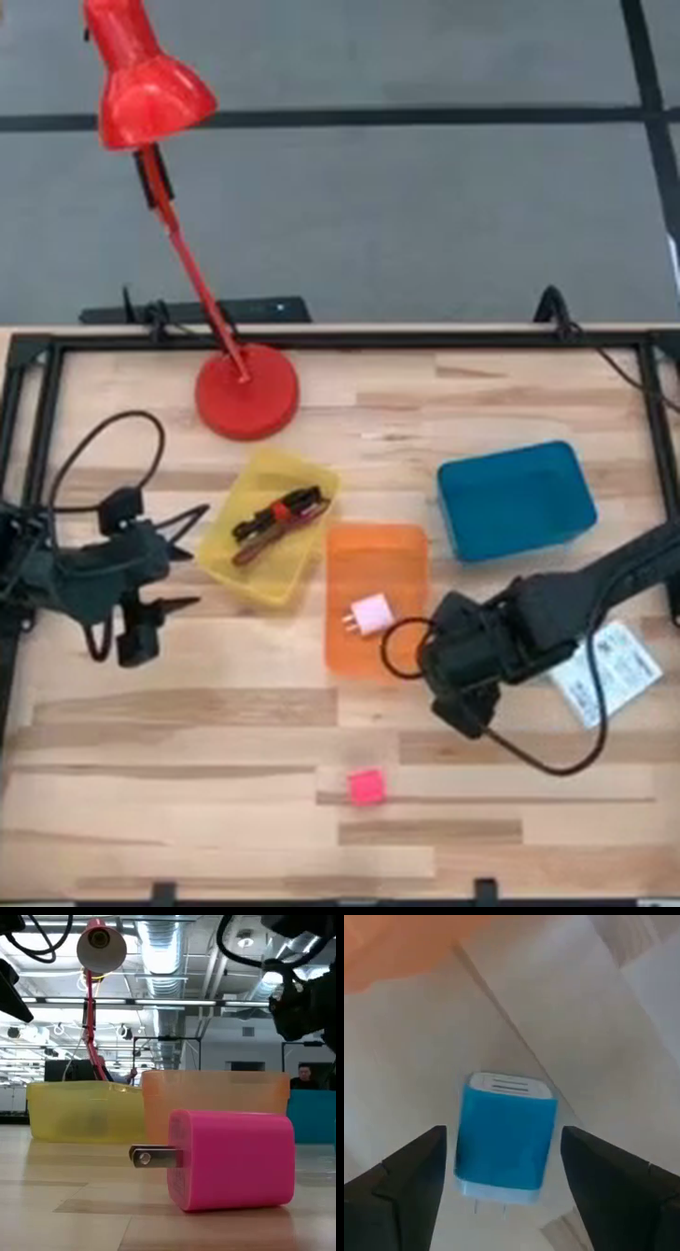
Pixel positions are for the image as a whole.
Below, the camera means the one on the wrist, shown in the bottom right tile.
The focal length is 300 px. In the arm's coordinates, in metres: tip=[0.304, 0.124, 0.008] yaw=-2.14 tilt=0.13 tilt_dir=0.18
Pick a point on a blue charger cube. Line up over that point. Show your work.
Blue charger cube: at (505, 1144)
Spot straight below the gripper: (506, 1135)
Gap right in the image ≈ -0.001 m
Gap up in the image ≈ 0.001 m
Image right, in the arm's axes = (cos(yaw), sin(yaw)) = (cos(-2.14), sin(-2.14)) = (-0.539, -0.842)
Image up, in the arm's axes = (-sin(yaw), cos(yaw)) = (0.842, -0.539)
Move = gap right × image right + gap up × image up = -0.001 × (-0.539, -0.842) + 0.001 × (0.842, -0.539) = (0.001, 0.000) m
Target = tip + move = (0.304, 0.124) + (0.001, 0.000) = (0.305, 0.124) m
Length of the move = √(0.001² + 0.000²) = 0.001 m
Lined up before moving (within 0.02 m)? 0.001 < 0.02, so yes
